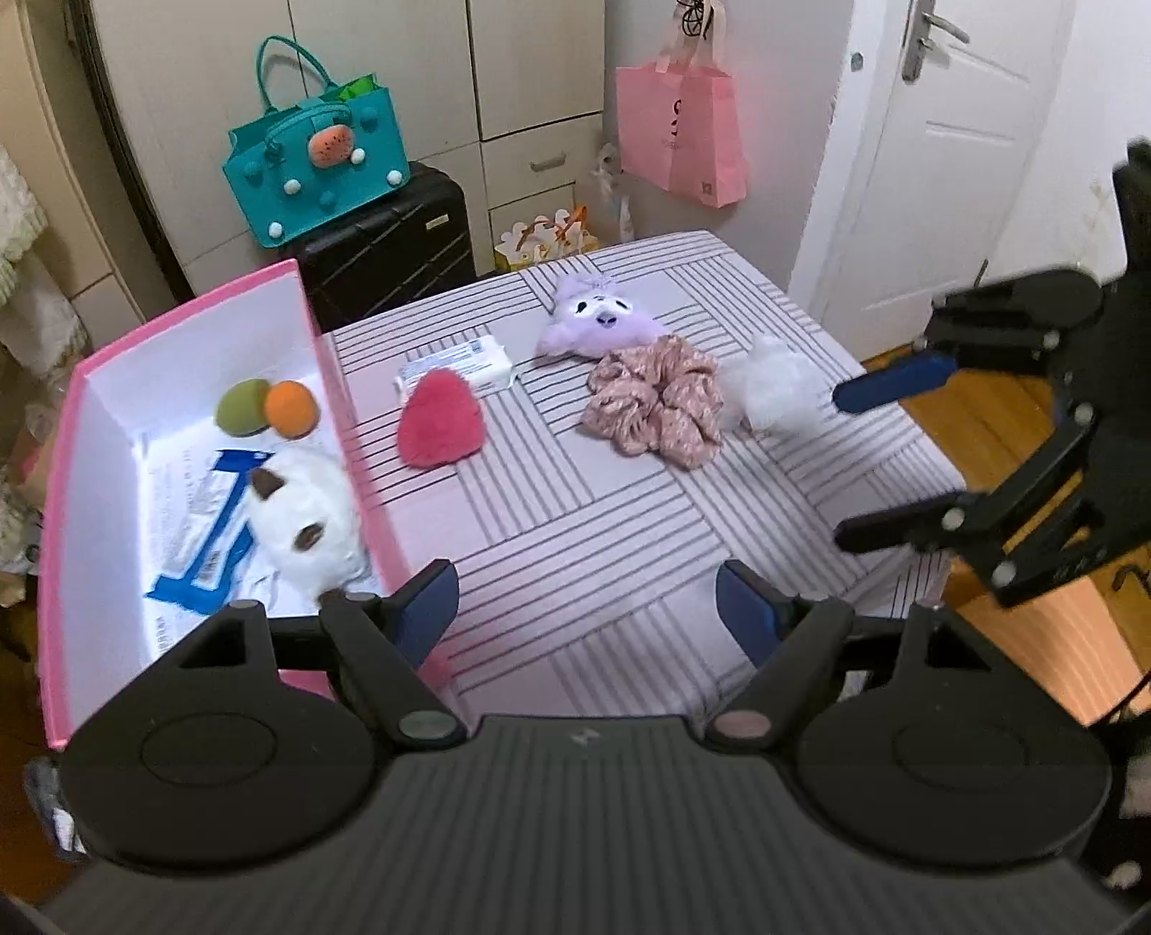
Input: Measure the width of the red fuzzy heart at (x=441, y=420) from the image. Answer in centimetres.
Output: about 5.3 centimetres
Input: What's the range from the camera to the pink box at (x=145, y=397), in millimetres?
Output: about 313 millimetres
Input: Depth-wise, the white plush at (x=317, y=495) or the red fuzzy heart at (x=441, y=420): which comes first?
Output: the white plush
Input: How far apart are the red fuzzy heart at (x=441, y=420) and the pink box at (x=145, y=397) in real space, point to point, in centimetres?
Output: about 25.0 centimetres
